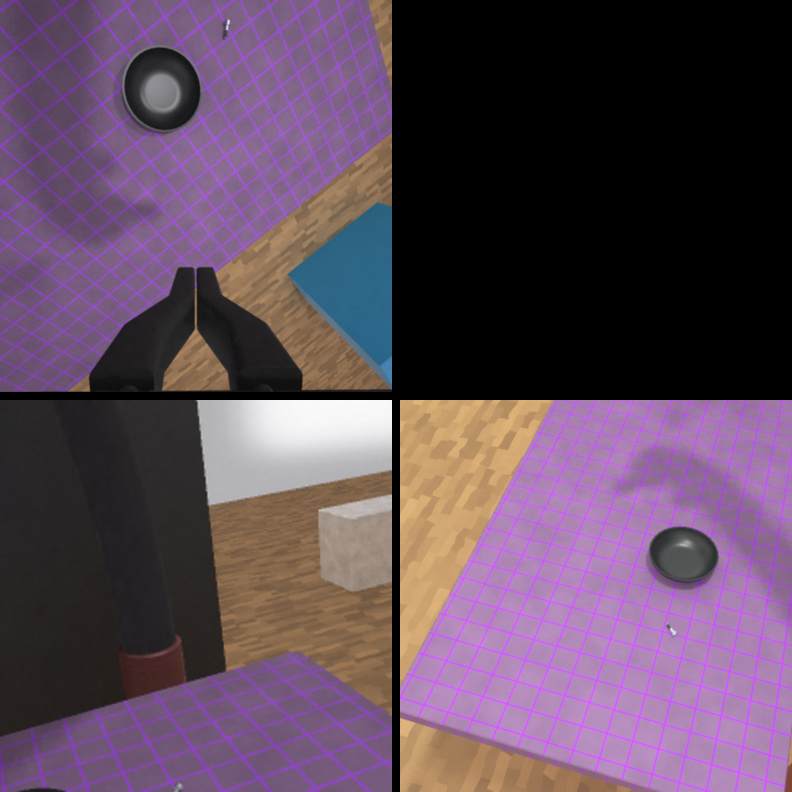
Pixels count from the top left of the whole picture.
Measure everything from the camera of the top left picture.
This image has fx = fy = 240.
1. Find the depth of the bowl at (162, 88). Round it. Use a full sentence.
From where the picture was taken, the bowl at (162, 88) is about 37 cm away.
2. Find how much deeper the spot at (343, 308) is than the bolt at (226, 27) in this image. Round it. Use a full sentence.
The depth gap between the bolt at (226, 27) and the farther spot at (343, 308) is 84 cm.
3. Which of the spot at (249, 277) or the spot at (327, 24) is the shorter distance from the camera? Use a full sentence.
Comparing how far the spot at (249, 277) and the spot at (327, 24) are from the camera, the nearer is the spot at (327, 24).
4. which one is more distant the spot at (278, 256) or the spot at (114, 301)
Use a full sentence.
Of the spot at (278, 256) and the spot at (114, 301), the one sitting further away is the spot at (278, 256).
5. Range to the spot at (59, 161)? Round it. Use a full sentence.
The range from the camera to the spot at (59, 161) is 37 cm.
6. What is the depth value of the spot at (358, 279)? Round it. Use a full sentence.
Along the camera's viewing axis, the spot at (358, 279) is 127 cm out.
